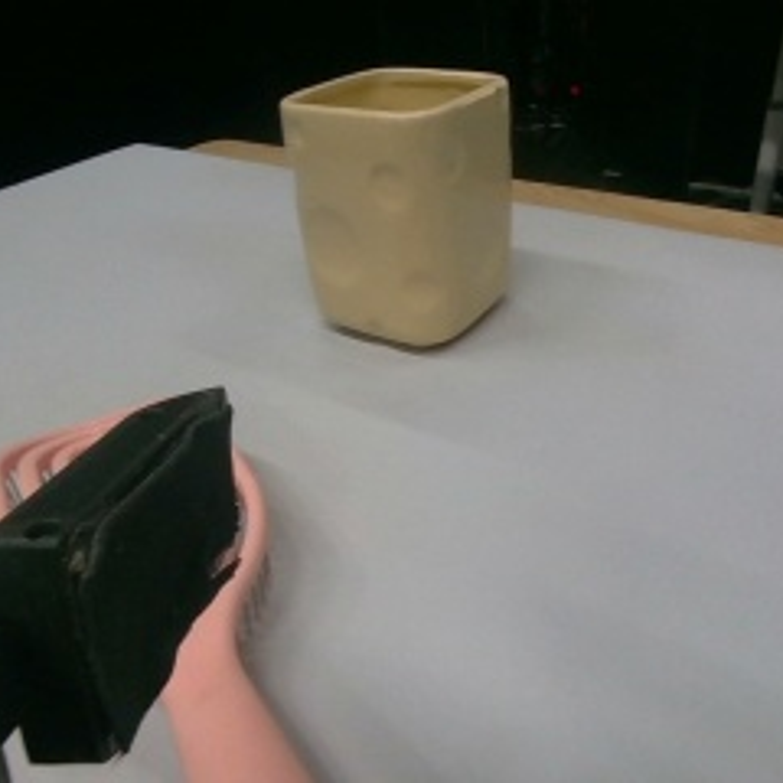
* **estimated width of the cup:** 9.7 centimetres
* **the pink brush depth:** 15.9 centimetres
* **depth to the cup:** 27.7 centimetres
